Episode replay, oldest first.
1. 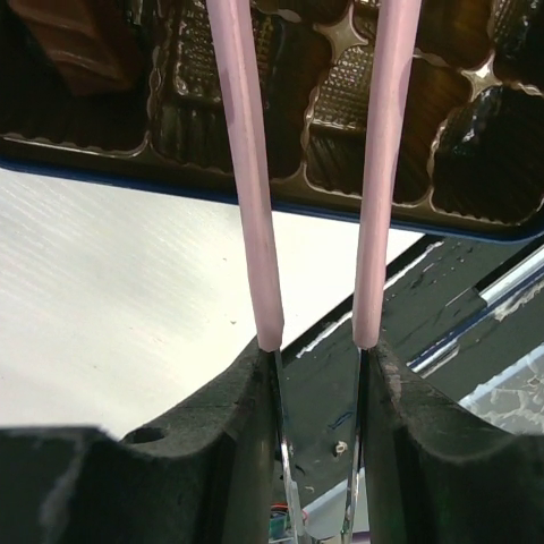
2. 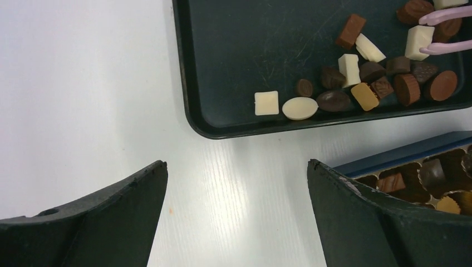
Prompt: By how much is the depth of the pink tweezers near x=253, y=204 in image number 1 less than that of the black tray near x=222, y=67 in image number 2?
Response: 8.1 inches.

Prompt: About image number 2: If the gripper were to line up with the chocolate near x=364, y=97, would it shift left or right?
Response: Right.

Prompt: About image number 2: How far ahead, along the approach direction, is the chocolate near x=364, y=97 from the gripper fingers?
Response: 4.9 inches.

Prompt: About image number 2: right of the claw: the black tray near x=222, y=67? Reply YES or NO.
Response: NO.

